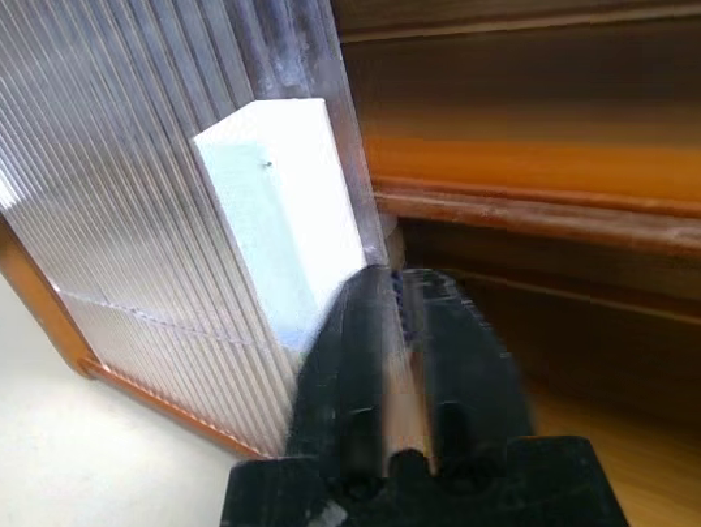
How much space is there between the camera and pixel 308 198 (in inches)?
4.23

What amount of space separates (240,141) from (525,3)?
0.061m

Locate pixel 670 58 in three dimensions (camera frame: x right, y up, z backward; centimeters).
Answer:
(5.1, 3.2, -8.0)

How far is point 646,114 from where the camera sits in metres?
0.086

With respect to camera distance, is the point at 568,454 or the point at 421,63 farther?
the point at 421,63

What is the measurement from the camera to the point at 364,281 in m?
0.108

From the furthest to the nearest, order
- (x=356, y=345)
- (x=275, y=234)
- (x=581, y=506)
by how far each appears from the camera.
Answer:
1. (x=275, y=234)
2. (x=356, y=345)
3. (x=581, y=506)

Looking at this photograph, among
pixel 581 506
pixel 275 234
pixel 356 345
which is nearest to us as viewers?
pixel 581 506

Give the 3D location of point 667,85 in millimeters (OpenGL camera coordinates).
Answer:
(51, 29, -82)

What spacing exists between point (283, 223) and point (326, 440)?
5.3cm

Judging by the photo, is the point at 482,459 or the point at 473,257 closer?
the point at 482,459

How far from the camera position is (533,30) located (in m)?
0.088

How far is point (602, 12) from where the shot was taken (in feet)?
0.266

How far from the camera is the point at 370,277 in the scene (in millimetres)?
110

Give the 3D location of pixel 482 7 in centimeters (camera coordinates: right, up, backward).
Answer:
(2.4, 4.6, -9.0)

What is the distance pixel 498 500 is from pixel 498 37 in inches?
3.00

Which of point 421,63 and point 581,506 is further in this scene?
point 421,63

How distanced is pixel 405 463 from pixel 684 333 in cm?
7.3

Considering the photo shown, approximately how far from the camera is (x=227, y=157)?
113 millimetres

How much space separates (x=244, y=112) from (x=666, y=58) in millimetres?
80

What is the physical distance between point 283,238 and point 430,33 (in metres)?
0.052

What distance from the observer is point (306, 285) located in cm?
11.6

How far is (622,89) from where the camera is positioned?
8.6 cm
